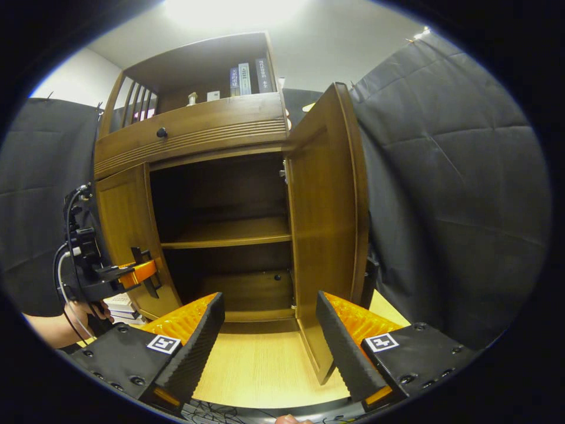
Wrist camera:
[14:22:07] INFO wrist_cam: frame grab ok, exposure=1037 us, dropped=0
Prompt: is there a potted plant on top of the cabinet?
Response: No, there's no potted plant there.

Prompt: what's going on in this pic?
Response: A wide fisheye view from a gripper with orange and black jaws facing a wooden cabinet with its doors open, while another gripper is held near the left door.

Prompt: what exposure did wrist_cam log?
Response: 1037 us

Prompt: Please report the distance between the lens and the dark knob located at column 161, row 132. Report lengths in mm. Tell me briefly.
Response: Somewhere near 358mm.

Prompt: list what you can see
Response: A wooden cabinet, a few books, gripper jaws with square markers, a second gripper, part of a person's arm, and dark curtains.

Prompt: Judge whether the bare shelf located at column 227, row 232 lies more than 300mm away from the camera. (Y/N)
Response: Y.

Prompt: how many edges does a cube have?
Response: A cube has 12 edges.

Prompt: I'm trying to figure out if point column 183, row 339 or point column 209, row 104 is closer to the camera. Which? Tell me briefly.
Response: Point column 183, row 339, it seems.

